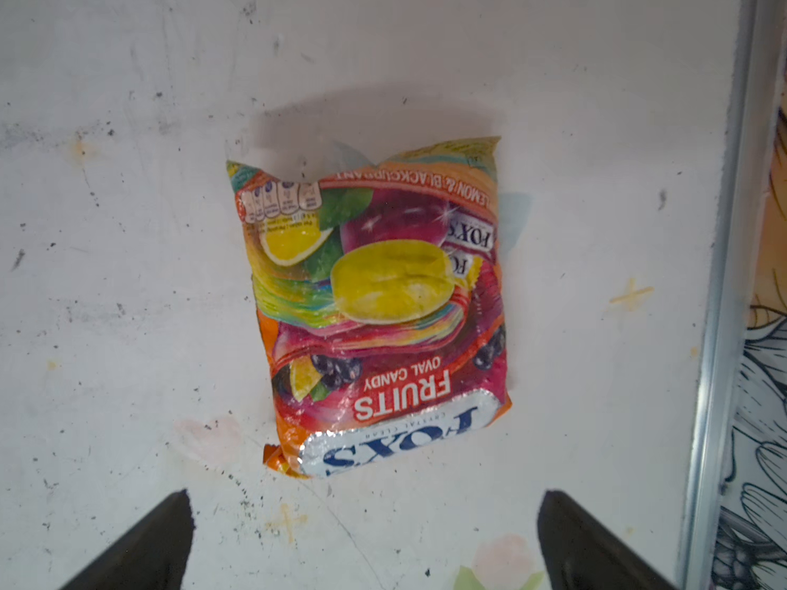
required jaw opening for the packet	10.9 cm.
